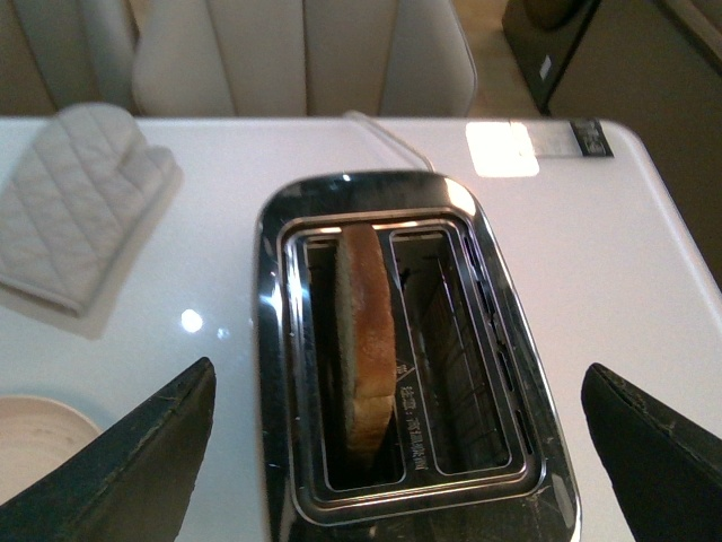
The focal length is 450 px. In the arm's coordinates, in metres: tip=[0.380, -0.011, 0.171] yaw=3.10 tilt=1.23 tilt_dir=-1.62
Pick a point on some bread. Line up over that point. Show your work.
Bread: at (364, 321)
Spot straight below the gripper: (367, 517)
Error right in the image ≈ -0.003 m
Error up in the image ≈ 0.075 m
Image right, in the arm's axes = (cos(yaw), sin(yaw)) = (cos(3.10), sin(3.10)) = (-0.999, 0.042)
Image up, in the arm's axes = (-sin(yaw), cos(yaw)) = (-0.042, -0.999)
Move = error right × image right + error up × image up = -0.003 × (-0.999, 0.042) + 0.075 × (-0.042, -0.999) = (0.000, -0.075) m
New position = tip + move = (0.380, -0.011) + (0.000, -0.075) = (0.380, -0.086) m
Length of the move = √(0.000² + (-0.075)²) = 0.075 m
Already lined up (within 0.02 m)? 0.075 ≥ 0.02, so no
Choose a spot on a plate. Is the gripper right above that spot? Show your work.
Plate: at (43, 431)
Spot straight below the gripper: (367, 517)
Error right in the image ≈ -0.267 m
Error up in the image ≈ 0.093 m
Image right, in the arm's axes = (cos(yaw), sin(yaw)) = (cos(3.10), sin(3.10)) = (-0.999, 0.042)
Image up, in the arm's axes = (-sin(yaw), cos(yaw)) = (-0.042, -0.999)
Move = error right × image right + error up × image up = -0.267 × (-0.999, 0.042) + 0.093 × (-0.042, -0.999) = (0.263, -0.104) m
New position = tip + move = (0.380, -0.011) + (0.263, -0.104) = (0.643, -0.115) m
Length of the move = √(0.263² + (-0.104)²) = 0.283 m
Lined up (within 0.02 m)? 0.283 ≥ 0.02, so no
